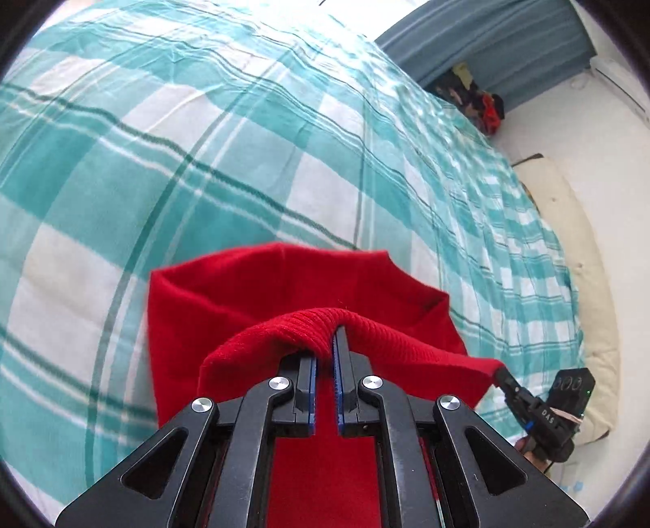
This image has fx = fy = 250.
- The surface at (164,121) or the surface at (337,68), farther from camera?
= surface at (337,68)
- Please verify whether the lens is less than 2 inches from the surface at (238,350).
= no
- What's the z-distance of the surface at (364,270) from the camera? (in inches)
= 8.7
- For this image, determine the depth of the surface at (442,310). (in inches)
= 11.4
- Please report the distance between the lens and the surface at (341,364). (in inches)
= 3.5
